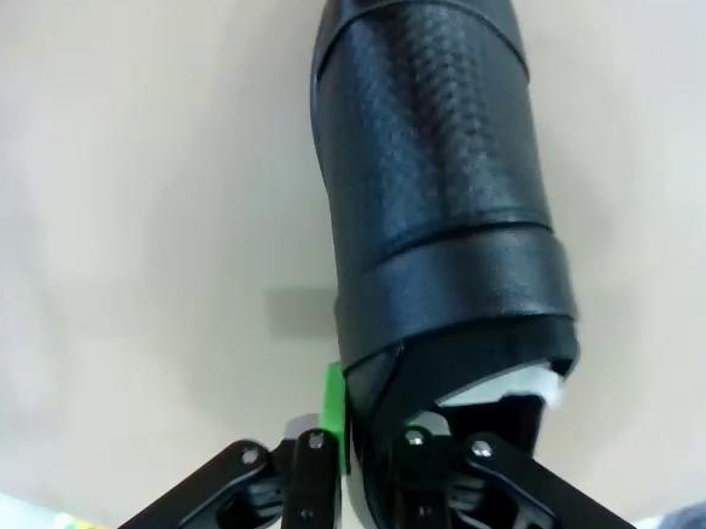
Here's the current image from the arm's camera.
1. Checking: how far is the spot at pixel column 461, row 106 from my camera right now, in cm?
10.7
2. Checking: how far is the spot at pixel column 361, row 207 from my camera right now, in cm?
11.4
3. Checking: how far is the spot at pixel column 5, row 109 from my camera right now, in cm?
17.9
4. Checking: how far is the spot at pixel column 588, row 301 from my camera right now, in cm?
20.8
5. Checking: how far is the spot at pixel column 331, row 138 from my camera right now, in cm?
12.6
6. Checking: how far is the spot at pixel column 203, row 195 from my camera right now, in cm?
19.5
